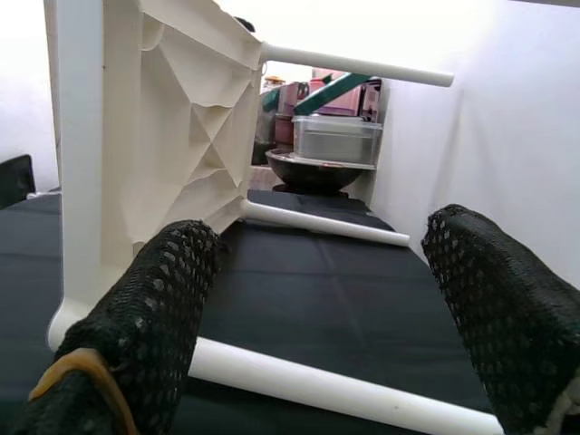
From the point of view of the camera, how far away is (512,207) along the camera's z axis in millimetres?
520

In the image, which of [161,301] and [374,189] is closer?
[161,301]

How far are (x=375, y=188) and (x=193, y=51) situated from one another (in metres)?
0.83

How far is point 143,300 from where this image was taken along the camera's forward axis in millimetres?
64

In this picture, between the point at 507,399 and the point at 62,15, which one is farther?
the point at 62,15

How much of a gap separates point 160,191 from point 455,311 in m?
0.35

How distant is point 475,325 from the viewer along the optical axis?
3.03 inches

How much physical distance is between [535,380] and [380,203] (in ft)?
3.37

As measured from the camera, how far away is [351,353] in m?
0.40

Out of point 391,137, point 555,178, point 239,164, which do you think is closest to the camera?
point 555,178

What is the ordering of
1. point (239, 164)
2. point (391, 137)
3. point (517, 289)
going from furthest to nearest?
point (391, 137), point (239, 164), point (517, 289)

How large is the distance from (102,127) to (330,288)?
38.3 cm

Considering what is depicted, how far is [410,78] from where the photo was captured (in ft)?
2.17

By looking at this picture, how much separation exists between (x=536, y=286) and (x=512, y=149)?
0.56 meters

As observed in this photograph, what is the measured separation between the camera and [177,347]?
71 mm

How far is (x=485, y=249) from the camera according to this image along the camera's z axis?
0.07 m

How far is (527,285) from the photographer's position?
64 millimetres

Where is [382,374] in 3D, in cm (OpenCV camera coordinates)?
(9.3, 15.9, 37.2)

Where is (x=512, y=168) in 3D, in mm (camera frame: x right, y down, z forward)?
(321, -71, 532)

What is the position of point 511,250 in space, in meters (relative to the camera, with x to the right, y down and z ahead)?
(0.043, 0.006, 0.072)

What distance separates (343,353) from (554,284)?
1.191 ft

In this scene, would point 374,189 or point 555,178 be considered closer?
point 555,178

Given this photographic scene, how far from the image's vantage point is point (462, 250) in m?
0.08
